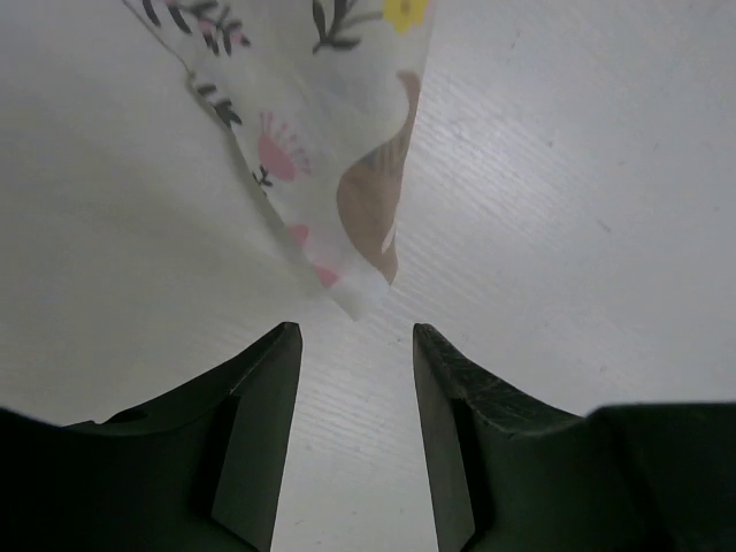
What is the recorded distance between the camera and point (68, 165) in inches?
6.07

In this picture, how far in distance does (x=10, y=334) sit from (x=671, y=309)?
11.96 inches

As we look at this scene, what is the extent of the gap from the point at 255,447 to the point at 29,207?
0.415ft

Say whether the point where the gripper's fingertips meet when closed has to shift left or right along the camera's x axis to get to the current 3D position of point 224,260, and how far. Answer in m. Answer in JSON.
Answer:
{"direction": "left", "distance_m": 0.052}

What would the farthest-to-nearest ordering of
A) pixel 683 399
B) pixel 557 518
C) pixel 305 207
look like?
pixel 683 399 > pixel 305 207 > pixel 557 518

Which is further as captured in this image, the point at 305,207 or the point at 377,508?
the point at 377,508

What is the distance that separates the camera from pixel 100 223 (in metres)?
0.162

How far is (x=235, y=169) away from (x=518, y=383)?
0.552 ft

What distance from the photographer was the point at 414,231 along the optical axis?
0.626ft

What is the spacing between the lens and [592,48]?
184 mm

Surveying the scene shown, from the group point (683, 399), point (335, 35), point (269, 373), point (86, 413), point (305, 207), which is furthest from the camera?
point (683, 399)

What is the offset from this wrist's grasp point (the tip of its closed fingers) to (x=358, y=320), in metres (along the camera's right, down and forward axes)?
(0.000, 0.000, 0.047)

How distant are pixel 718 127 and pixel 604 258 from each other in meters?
0.080

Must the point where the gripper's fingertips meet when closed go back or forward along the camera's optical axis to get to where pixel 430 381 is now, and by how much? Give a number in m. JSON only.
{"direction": "back", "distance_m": 0.040}

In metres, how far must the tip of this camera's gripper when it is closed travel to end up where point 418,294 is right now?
0.058

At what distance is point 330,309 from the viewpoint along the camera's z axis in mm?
192

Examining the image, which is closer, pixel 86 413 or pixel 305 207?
pixel 305 207

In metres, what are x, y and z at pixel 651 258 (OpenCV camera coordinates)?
(0.141, -0.012, 0.224)

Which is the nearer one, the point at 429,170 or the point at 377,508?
the point at 429,170

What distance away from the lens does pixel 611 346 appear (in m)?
0.236

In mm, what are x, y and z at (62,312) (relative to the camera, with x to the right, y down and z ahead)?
(-117, 11, 168)

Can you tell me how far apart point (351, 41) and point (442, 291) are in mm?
110

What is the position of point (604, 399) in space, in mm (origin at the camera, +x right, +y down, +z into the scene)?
(129, 65, 247)

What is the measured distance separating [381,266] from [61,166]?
4.60 inches

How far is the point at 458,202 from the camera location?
191 mm

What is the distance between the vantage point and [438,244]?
195mm

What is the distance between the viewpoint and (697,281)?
0.237 metres
